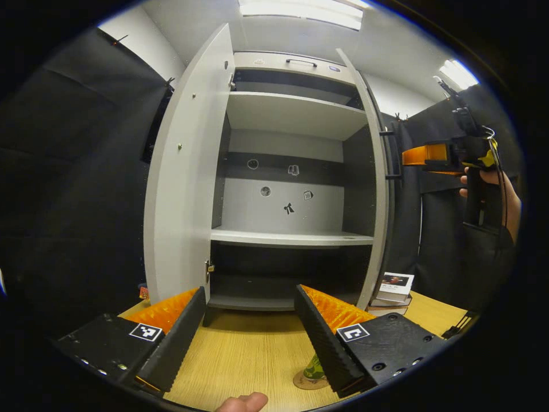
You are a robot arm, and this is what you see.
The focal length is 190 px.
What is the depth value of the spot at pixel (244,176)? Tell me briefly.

Roughly 669 mm from the viewpoint.

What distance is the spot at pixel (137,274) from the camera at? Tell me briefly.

Roughly 646 mm.

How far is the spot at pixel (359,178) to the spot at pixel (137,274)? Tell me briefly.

About 1085 mm, straight-line.

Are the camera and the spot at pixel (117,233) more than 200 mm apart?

Yes.

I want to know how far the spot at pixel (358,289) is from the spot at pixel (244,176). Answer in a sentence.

I get 611 mm.

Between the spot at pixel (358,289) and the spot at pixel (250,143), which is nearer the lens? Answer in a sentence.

The spot at pixel (358,289) is nearer the lens.

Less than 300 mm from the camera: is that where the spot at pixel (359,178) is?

No.

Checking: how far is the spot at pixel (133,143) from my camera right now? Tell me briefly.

Roughly 647 mm.

